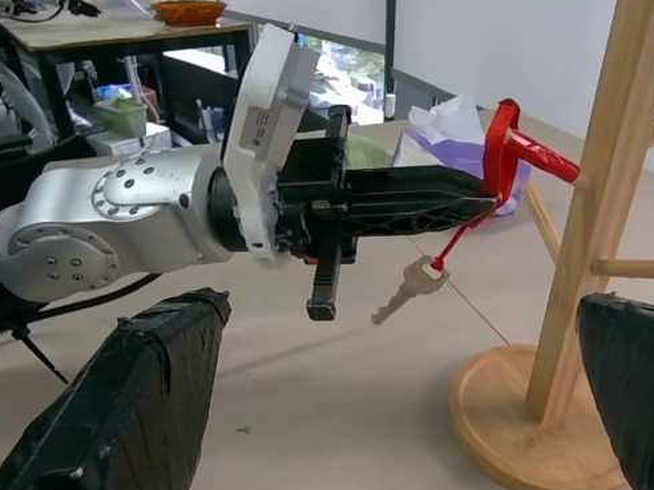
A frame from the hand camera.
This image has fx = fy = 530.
The nearer to the camera, of point (507, 408) and point (92, 222), is point (92, 222).
Looking through the camera, point (387, 205) is about 11 inches away.
Of point (362, 462) and point (481, 331), the more remote from the camera is point (481, 331).
A straight line from point (257, 128) to point (473, 489) would be 9 inches long.
Taking depth into account, point (387, 205) and point (92, 222) are 6 inches apart.
Out of point (257, 128) and point (473, 489), the one further from the camera is point (473, 489).
Measured point to point, point (362, 462) and point (507, 408) are 4 inches apart.
